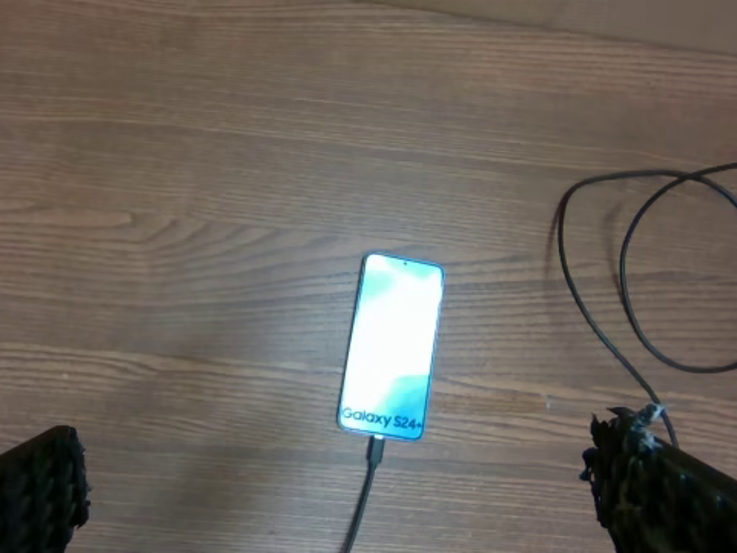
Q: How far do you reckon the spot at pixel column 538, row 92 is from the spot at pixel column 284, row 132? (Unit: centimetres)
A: 26.8
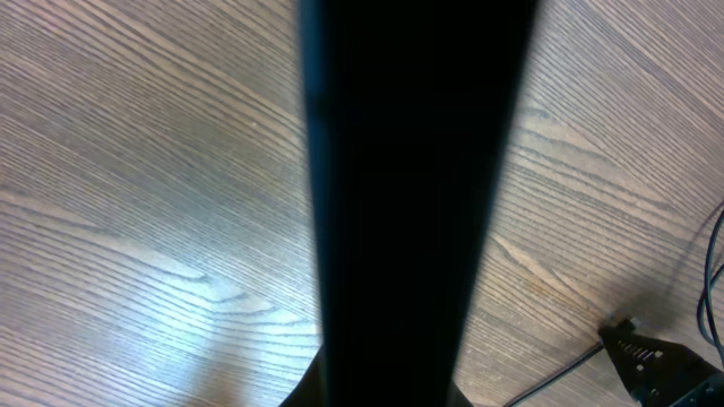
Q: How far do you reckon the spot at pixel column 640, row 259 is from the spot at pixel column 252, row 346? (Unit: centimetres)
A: 41.5
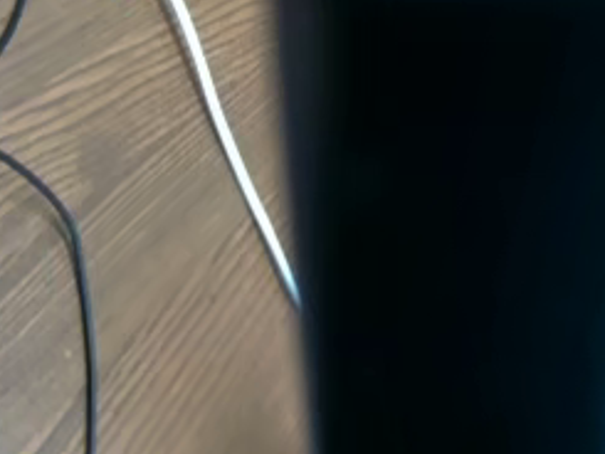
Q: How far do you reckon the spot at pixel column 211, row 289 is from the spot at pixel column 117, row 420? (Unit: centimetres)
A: 12.0
